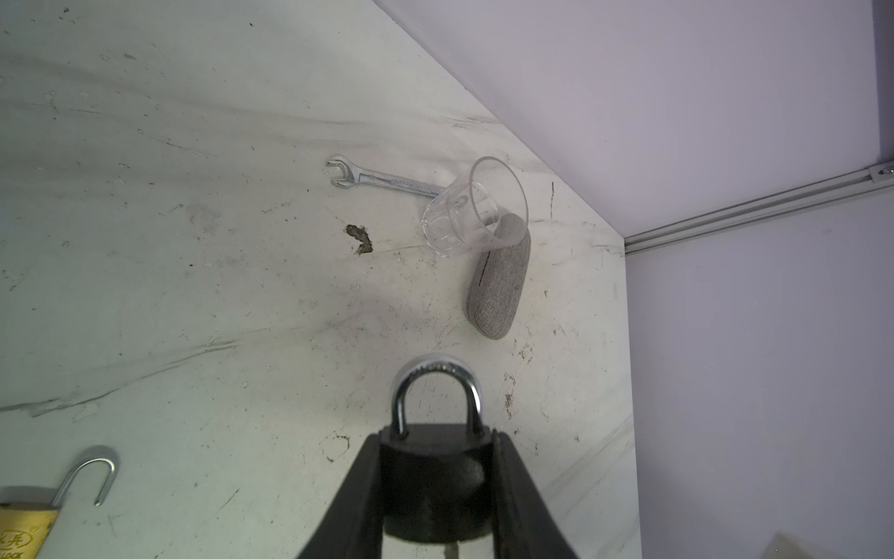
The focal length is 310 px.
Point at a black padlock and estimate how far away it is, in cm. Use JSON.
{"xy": [436, 457], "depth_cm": 8.0}
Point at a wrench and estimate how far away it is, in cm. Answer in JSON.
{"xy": [358, 175], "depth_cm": 30.9}
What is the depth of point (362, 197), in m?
0.313
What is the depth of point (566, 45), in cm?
40.0
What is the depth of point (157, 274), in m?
0.207
